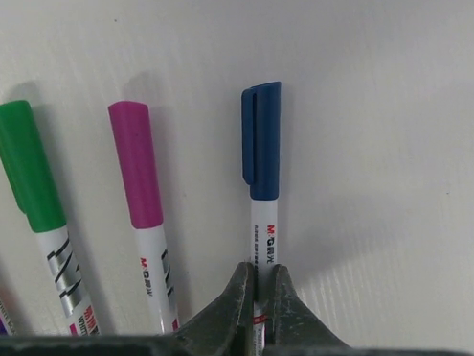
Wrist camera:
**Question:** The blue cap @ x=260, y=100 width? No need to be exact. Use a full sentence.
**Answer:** The width of the blue cap @ x=260, y=100 is 13 mm.

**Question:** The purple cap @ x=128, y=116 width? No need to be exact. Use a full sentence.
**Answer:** The width of the purple cap @ x=128, y=116 is 11 mm.

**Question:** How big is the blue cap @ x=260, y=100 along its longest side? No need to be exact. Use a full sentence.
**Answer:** The longest measurement of the blue cap @ x=260, y=100 is around 38 mm.

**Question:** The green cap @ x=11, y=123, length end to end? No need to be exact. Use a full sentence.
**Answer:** A ruler laid along the green cap @ x=11, y=123 would read about 41 mm.

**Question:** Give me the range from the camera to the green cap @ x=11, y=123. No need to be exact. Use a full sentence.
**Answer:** The green cap @ x=11, y=123 has a depth from the camera of 116 mm.

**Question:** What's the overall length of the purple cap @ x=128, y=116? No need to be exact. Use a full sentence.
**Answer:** The estimated length of the purple cap @ x=128, y=116 is 42 mm.

